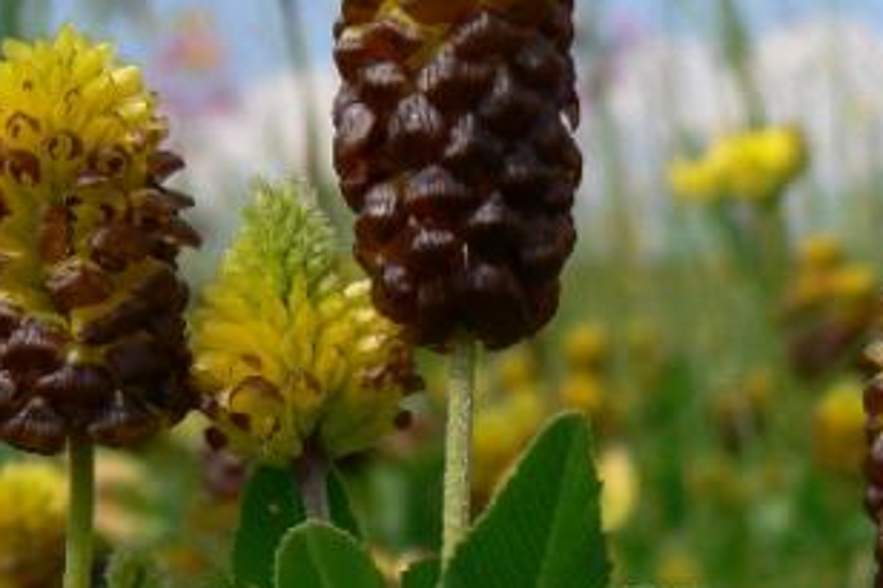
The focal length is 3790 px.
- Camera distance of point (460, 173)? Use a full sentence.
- The camera is separated from point (460, 173) by 13.5 centimeters.
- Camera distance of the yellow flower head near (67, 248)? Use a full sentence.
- The camera is separated from the yellow flower head near (67, 248) by 14.0 centimeters.
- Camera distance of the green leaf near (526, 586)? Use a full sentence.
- The camera is separated from the green leaf near (526, 586) by 13.1 centimeters.
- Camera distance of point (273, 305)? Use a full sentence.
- The camera is separated from point (273, 305) by 14.5 centimeters.
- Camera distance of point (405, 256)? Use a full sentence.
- The camera is separated from point (405, 256) by 13.6 centimeters.
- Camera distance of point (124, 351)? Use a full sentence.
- The camera is separated from point (124, 351) by 14.1 centimeters.
